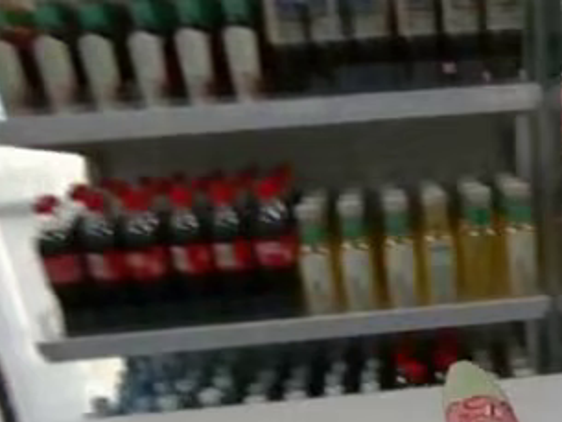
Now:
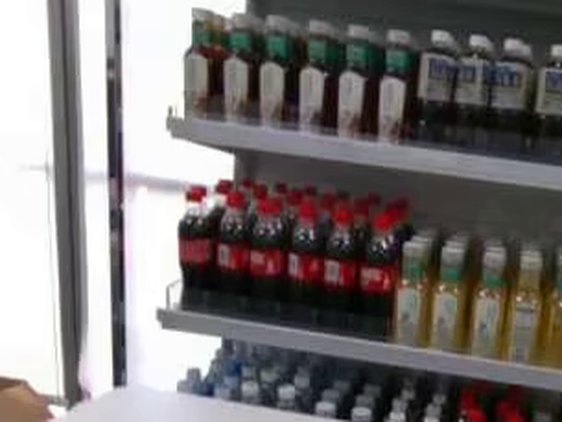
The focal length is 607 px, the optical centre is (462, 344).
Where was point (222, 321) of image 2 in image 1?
[115, 338]
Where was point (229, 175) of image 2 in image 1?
[80, 179]
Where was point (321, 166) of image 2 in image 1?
[183, 144]
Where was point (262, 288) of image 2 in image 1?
[151, 292]
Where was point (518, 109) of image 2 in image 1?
[382, 36]
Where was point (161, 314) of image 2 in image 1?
[43, 348]
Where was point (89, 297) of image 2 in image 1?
out of view
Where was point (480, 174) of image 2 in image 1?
[357, 114]
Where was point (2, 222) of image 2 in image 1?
out of view
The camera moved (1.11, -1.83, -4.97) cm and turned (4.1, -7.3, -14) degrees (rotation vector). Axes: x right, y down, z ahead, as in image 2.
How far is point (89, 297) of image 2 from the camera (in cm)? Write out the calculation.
Match in image 1: out of view, so can't triangulate
Estimated depth ≈ 192.2 cm
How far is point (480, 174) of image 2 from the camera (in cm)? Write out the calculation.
Match in image 1: (357, 114)
Lens distortion: small
With the camera's turn undone = (357, 114) rotated by (-4.1, 7.3, 14) degrees = (488, 155)
Parallax in y = 155 − 174 = -19 px
Pixels from centre = 155 − 344 = -189 px
Depth = (focal length × move down − pixels from centre × move ahead) ÷ parallax = (607 × (-1.83) − (-189) × (-4.97)) ÷ (-19) = (-1110.81 − 939.33) ÷ (-19) = -2050.14 ÷ (-19) = 107.9 cm
